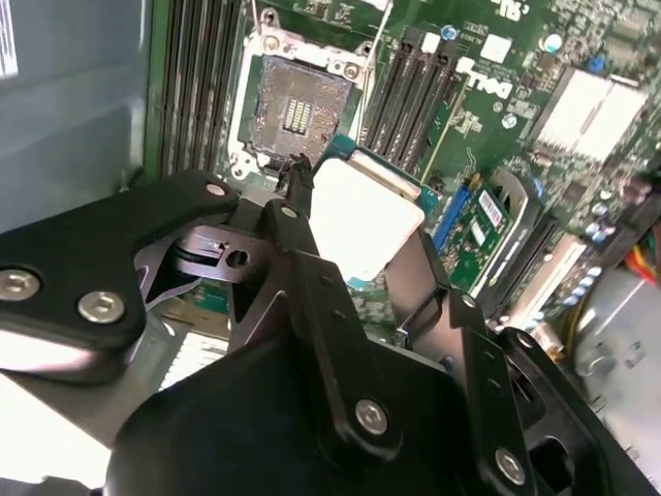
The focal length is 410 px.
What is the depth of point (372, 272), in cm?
16.9
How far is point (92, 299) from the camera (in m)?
0.065
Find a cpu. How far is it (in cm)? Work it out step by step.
Location: (367, 212)
Endpoints: (315, 175), (402, 246)
Apparent size = √((402 - 315)² + (246 - 175)²) = 112 px
Actual size ≈ 4.4 cm
Distance = focal length × actual size / apparent size = 410 × 4.4 / 112 = 16.1 cm
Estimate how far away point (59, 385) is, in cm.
6.1
